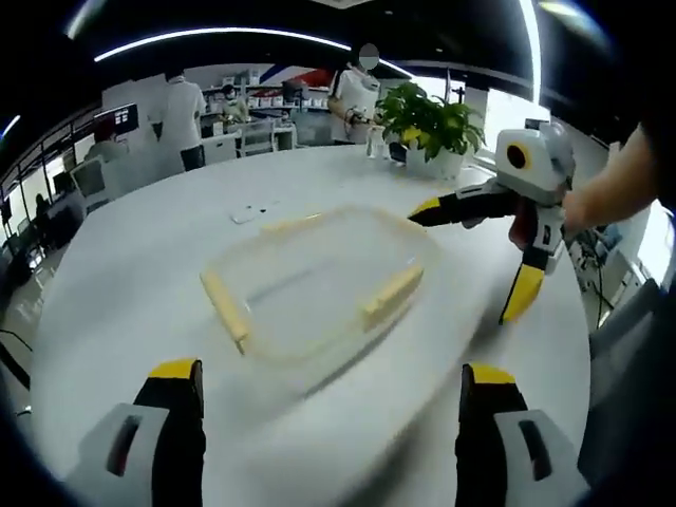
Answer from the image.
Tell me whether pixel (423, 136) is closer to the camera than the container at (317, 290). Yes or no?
No

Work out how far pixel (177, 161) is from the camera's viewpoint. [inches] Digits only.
56.9

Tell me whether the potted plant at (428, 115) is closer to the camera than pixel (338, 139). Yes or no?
Yes

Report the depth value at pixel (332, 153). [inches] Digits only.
35.5

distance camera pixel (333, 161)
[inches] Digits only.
29.9

